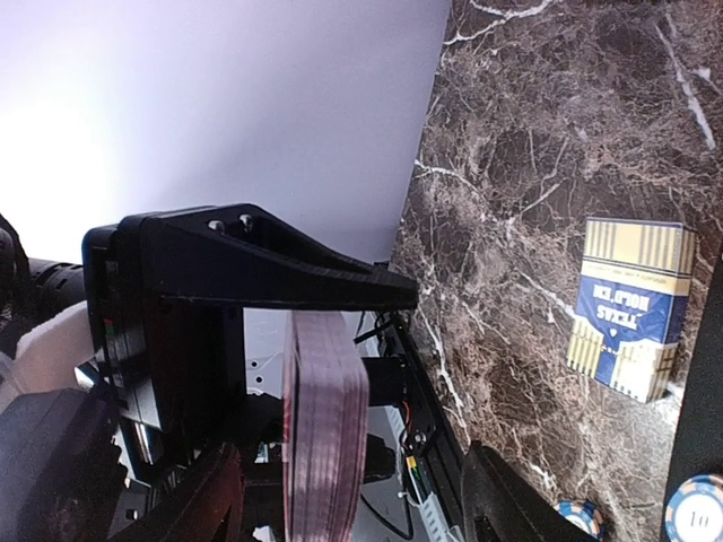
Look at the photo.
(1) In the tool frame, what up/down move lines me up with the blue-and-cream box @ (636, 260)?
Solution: Shift 2.3 centimetres up.
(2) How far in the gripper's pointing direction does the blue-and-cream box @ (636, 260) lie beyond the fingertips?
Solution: 8.6 centimetres in the pointing direction.
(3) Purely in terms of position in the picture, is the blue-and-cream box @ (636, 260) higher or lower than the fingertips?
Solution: The blue-and-cream box @ (636, 260) is higher in the picture.
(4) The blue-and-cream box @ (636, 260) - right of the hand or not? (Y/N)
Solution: Y
